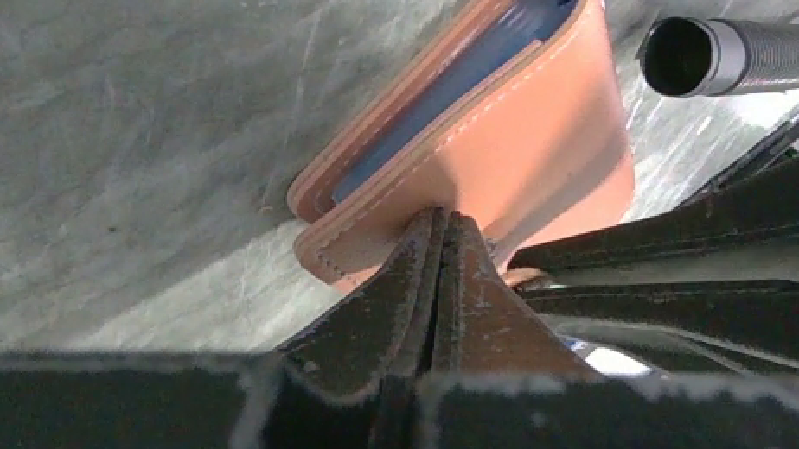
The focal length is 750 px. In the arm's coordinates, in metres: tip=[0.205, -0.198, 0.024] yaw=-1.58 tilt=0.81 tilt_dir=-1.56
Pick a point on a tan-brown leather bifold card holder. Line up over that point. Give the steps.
Tan-brown leather bifold card holder: pixel (533, 126)
Spot straight below the gripper: (383, 172)
Gap right in the image ≈ 0.024 m
Gap up in the image ≈ 0.012 m
Image right, in the arm's axes = (cos(yaw), sin(yaw)) = (cos(-1.58), sin(-1.58)) = (-0.009, -1.000)
Image up, in the arm's axes = (-sin(yaw), cos(yaw)) = (1.000, -0.009)
Move = gap right · image right + gap up · image up = 0.024 · (-0.009, -1.000) + 0.012 · (1.000, -0.009) = (0.012, -0.024) m
Target = tip + move = (0.205, -0.198) + (0.012, -0.024) = (0.217, -0.222) m
Length of the move = √(0.012² + (-0.024)²) = 0.027 m
Lined up before moving (within 0.02 m)? 0.027 ≥ 0.02, so no
